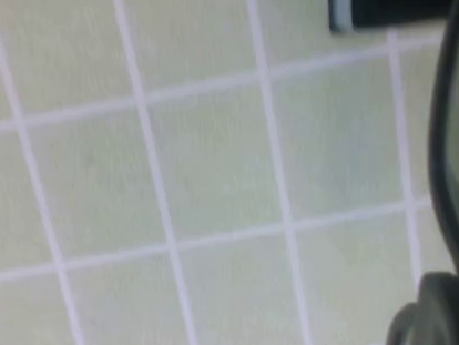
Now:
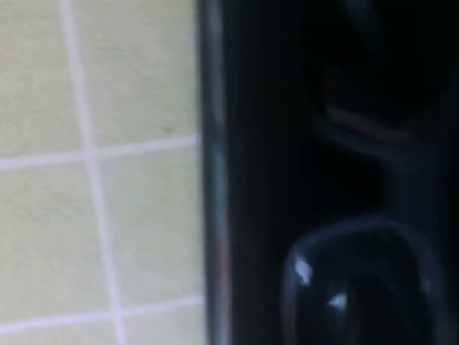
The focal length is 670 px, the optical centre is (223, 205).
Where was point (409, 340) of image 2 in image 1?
on the gripper
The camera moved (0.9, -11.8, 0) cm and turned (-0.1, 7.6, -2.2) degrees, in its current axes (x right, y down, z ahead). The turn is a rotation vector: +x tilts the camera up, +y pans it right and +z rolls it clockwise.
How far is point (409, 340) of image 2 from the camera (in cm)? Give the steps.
In image 1: it moves with the camera, so can't triangulate
Depth by eye ≈ 9.2 cm
